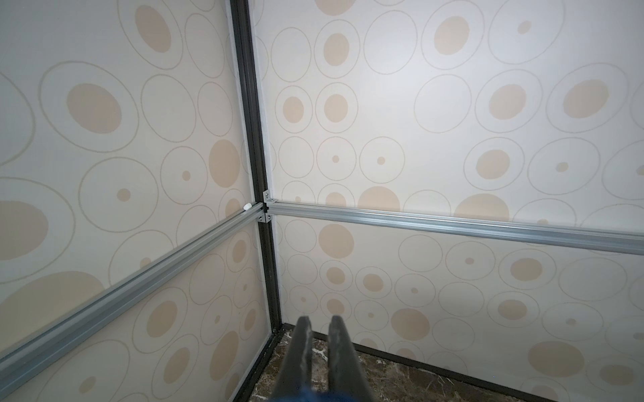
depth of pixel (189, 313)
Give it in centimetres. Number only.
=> 46.7
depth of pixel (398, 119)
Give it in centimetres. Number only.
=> 49.6
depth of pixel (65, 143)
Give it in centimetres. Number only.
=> 27.1
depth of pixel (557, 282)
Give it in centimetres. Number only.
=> 50.1
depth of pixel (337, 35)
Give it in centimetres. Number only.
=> 48.3
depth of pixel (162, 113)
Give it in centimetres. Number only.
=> 38.2
